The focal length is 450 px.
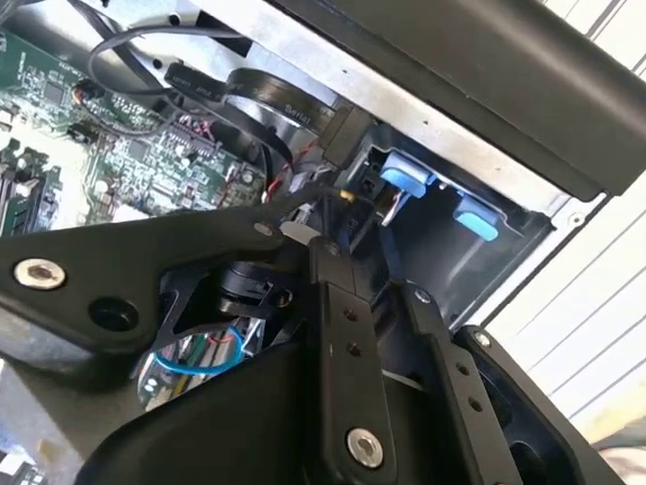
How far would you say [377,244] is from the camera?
0.482 ft

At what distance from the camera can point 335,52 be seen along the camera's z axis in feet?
0.415

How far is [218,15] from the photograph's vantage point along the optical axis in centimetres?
12.4

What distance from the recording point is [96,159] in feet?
1.019

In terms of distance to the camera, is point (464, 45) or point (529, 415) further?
point (464, 45)

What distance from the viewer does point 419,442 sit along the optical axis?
0.080 meters

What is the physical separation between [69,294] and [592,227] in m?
0.345

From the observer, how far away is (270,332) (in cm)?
11.1

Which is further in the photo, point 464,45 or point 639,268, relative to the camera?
point 639,268

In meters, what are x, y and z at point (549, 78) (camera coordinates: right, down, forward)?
(0.065, -0.047, 0.126)

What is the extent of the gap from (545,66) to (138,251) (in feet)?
0.389

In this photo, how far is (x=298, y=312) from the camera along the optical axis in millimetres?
103

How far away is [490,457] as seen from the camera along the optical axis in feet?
0.239

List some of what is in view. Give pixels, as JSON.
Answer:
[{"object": "small black wire plug", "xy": [342, 196]}]

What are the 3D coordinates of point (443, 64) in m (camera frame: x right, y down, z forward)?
(0.034, -0.050, 0.125)

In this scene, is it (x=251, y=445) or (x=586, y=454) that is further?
(x=586, y=454)

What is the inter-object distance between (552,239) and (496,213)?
2.1cm

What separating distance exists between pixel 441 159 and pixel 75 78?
0.821 ft
